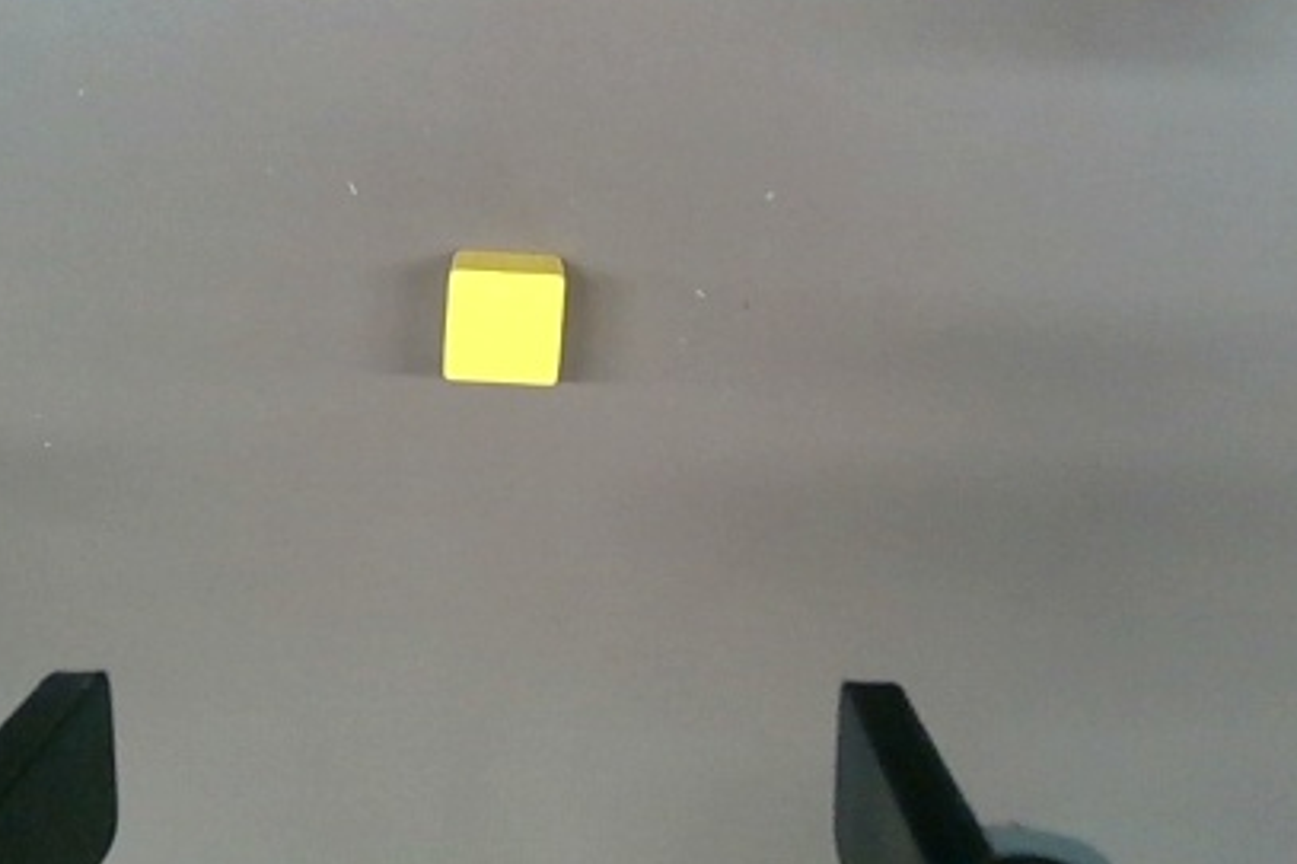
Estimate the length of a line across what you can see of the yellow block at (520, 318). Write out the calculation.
True span ≈ 5.2 cm
Endpoints: (443, 315), (564, 321)
Span in pixels = √((564 - 443)² + (321 - 315)²) = 121 px
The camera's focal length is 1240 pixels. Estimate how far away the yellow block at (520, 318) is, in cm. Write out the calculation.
Distance from the camera = focal length · true span / span in pixels = 1240 · 5.2 / 121 = 53.3 cm
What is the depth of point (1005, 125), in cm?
56.7
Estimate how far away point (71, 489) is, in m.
0.599
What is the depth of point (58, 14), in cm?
55.4
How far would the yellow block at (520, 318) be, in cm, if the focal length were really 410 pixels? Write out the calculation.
Distance from the camera = focal length · true span / span in pixels = 410 · 5.2 / 121 = 17.6 cm
